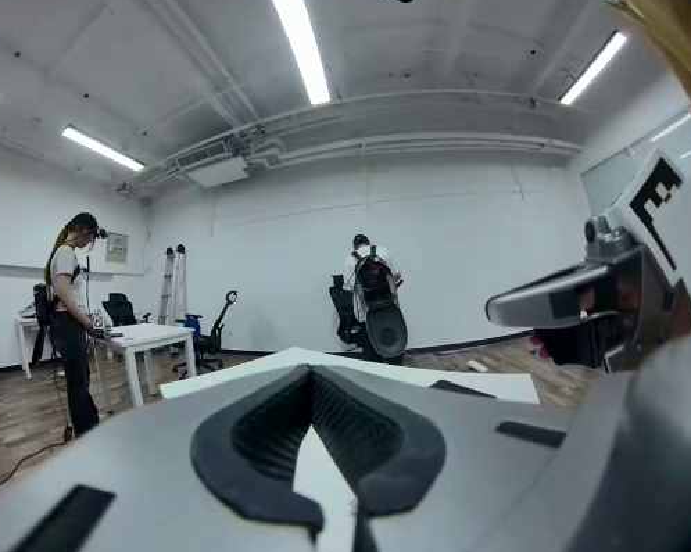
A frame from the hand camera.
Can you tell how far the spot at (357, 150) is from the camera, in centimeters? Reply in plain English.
The spot at (357, 150) appears at a camera distance of 253.6 centimeters.
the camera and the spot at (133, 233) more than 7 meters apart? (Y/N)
N.
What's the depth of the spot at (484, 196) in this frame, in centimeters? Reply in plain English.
From the viewpoint of this photo, the spot at (484, 196) is 288.8 centimeters away.
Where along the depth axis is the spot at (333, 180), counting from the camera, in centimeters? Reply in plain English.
The spot at (333, 180) sits 301.8 centimeters from the camera.
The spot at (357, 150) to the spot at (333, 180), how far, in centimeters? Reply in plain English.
Straight-line distance, the spot at (357, 150) to the spot at (333, 180): 63.0 centimeters.
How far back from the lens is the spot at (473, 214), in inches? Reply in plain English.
The range from the camera to the spot at (473, 214) is 113.6 inches.
